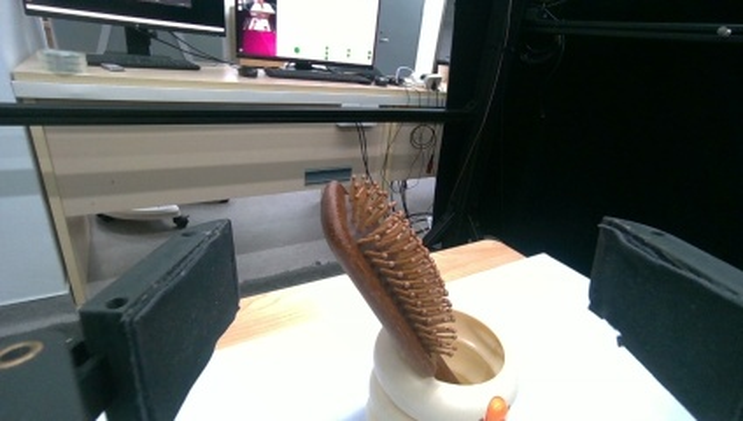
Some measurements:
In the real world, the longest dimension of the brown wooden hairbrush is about 119 mm.
